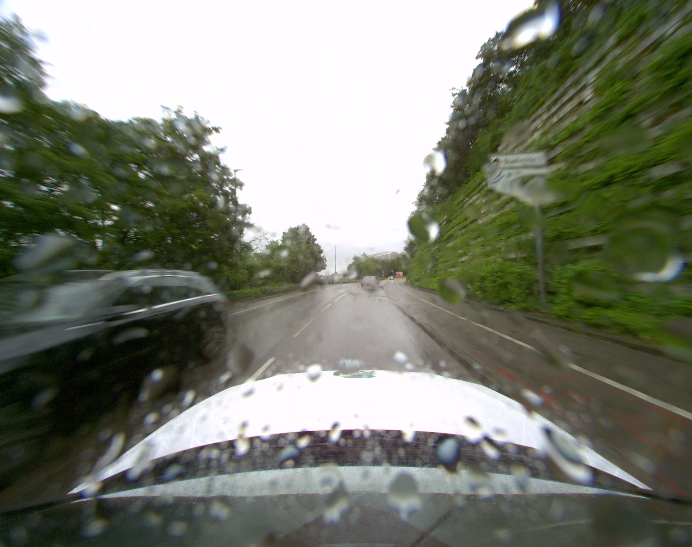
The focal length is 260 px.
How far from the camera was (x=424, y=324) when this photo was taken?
692 cm

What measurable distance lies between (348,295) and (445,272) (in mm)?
7663

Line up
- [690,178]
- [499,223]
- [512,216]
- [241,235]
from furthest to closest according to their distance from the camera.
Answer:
[241,235]
[499,223]
[512,216]
[690,178]

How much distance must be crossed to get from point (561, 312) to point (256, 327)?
767 centimetres

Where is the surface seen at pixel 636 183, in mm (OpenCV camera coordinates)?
(6221, -1912, 5650)

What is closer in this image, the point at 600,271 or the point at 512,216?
the point at 600,271

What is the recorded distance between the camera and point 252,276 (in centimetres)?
1919

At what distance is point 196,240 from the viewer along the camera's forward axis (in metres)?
8.93

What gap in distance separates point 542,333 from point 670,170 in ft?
13.3

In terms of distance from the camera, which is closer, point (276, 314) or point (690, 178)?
point (690, 178)

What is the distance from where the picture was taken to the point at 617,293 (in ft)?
18.2

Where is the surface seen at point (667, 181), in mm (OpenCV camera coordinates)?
(6264, -1771, 5120)

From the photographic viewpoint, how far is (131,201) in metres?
7.54

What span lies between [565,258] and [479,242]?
19.5ft

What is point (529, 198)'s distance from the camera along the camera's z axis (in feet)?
32.4

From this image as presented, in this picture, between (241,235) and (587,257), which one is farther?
(241,235)

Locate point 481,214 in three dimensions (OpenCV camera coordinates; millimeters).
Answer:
(7707, -3341, 15313)

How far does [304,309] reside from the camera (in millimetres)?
11065

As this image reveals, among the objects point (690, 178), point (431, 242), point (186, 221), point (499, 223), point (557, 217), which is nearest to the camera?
point (690, 178)

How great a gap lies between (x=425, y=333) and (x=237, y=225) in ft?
31.7

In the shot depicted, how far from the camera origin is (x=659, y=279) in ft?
16.2

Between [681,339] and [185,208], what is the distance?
1190 centimetres

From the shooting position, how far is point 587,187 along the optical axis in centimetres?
678
